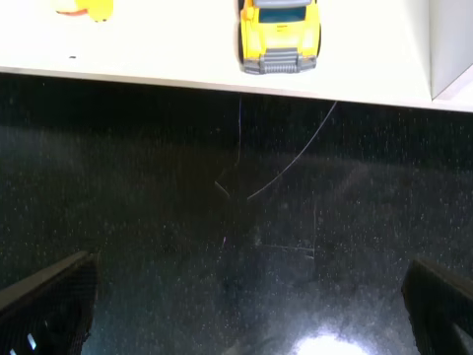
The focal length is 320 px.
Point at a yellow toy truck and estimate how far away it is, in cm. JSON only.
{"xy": [280, 26], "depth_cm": 22.6}
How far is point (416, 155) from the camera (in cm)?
33.6
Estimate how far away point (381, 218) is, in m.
0.321
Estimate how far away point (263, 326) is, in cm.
30.1
